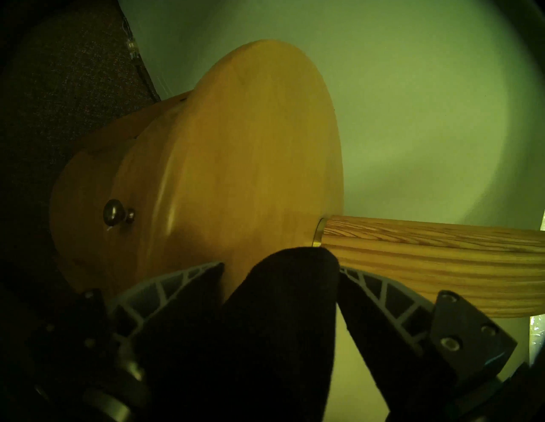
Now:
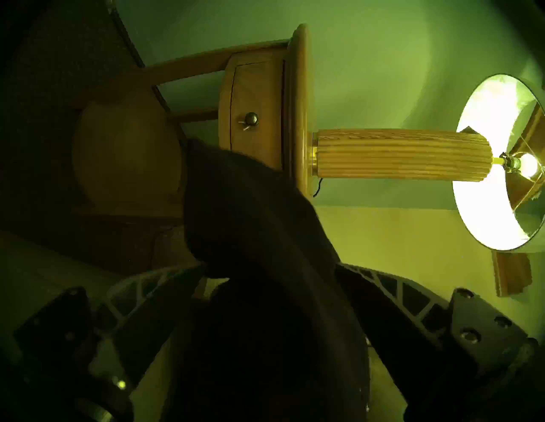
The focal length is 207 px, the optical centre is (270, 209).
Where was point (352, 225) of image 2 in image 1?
hidden
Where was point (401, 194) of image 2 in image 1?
hidden
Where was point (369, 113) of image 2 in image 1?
[428, 188]
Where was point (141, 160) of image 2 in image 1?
hidden
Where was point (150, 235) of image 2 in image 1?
hidden
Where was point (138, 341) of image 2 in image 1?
on the gripper
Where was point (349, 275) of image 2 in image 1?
on the gripper
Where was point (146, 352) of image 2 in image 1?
on the gripper
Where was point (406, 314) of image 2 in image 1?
on the gripper
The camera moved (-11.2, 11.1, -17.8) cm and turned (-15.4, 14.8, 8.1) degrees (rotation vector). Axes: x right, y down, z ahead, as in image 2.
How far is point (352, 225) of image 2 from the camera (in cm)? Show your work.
Match in image 1: hidden, so can't triangulate
Depth by eye ~ 126.9 cm
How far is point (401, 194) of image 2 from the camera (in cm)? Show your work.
Match in image 1: hidden, so can't triangulate
Depth by eye ~ 115.3 cm
